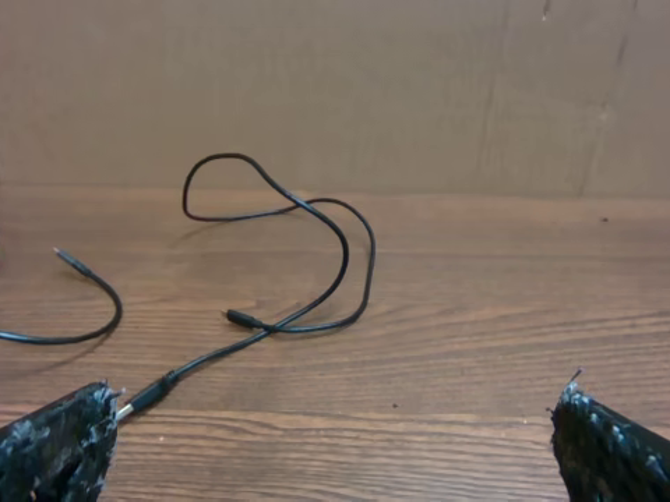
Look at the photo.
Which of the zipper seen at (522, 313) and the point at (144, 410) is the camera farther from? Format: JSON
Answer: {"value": null}
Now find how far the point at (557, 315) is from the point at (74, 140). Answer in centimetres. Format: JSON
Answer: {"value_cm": 62.3}
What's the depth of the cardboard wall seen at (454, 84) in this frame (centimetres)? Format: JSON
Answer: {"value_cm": 55.3}
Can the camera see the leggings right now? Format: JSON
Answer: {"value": false}
